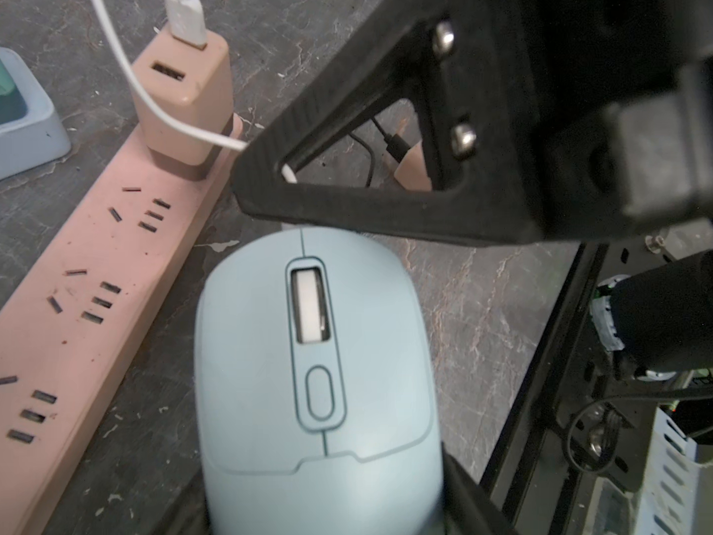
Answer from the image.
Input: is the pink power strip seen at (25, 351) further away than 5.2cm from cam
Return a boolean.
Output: true
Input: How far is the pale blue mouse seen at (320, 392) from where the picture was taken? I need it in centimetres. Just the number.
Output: 6.7
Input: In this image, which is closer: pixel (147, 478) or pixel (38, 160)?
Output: pixel (147, 478)
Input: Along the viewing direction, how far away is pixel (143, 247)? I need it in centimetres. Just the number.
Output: 14.0
